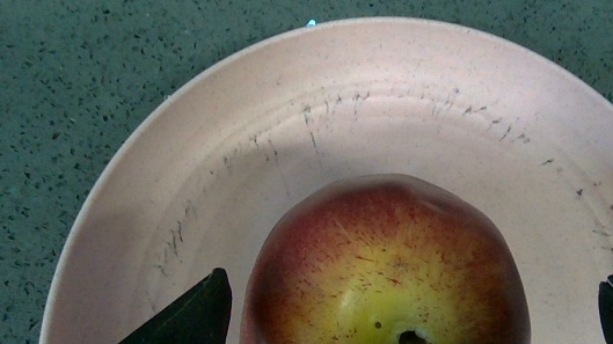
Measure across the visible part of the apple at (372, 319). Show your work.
True span ~ 6.7 cm
Edges: (242, 319), (528, 319)
Apparent span = 528 - 242 = 286 px
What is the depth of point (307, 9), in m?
0.212
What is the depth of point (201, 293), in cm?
8.9
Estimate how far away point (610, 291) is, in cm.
9.8
